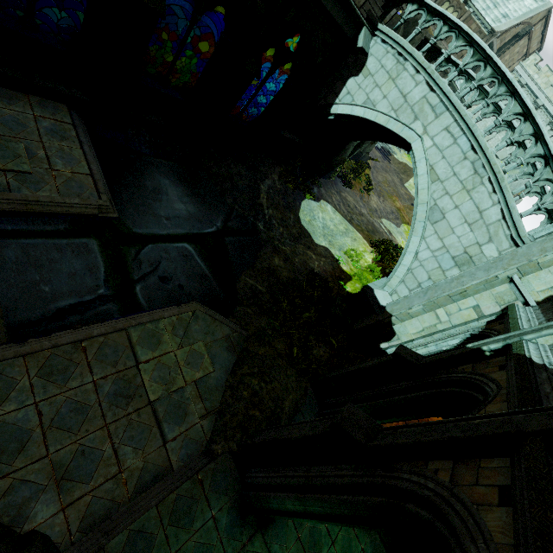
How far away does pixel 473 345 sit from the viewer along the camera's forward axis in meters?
6.12

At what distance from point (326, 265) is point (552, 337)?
8114mm

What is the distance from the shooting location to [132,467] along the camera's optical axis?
15.9ft

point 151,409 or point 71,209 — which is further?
point 71,209

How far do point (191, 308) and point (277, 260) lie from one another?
461 centimetres

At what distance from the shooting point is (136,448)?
498cm

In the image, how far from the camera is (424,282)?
958 centimetres

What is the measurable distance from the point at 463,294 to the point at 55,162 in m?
11.6

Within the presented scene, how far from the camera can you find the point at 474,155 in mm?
8289

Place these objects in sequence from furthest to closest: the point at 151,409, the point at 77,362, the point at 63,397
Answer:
the point at 151,409, the point at 77,362, the point at 63,397

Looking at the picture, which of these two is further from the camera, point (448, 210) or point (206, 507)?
point (448, 210)

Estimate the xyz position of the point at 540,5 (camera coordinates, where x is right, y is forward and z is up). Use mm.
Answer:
(31684, 33188, 32513)

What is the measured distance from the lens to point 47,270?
5.57 meters

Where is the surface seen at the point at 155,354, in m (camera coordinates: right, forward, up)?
(-2.58, 5.88, -1.66)

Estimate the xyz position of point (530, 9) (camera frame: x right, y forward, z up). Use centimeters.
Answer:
(3057, 3322, 3202)

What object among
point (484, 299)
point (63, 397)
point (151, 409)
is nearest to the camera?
point (63, 397)

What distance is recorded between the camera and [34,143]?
626 centimetres

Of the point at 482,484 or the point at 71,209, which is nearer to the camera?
the point at 482,484

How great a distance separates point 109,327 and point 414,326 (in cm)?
923

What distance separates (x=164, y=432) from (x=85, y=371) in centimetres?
186

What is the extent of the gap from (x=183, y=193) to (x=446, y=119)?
28.4 ft

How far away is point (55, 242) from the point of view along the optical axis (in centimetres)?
590

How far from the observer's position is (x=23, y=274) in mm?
5266
